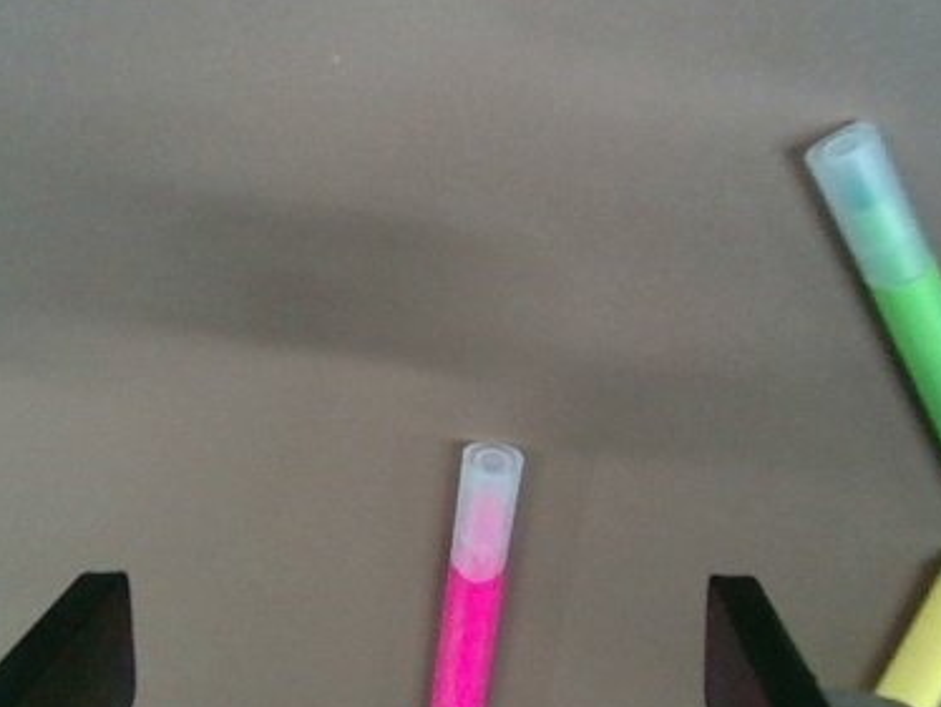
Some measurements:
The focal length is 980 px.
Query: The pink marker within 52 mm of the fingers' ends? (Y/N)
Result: N
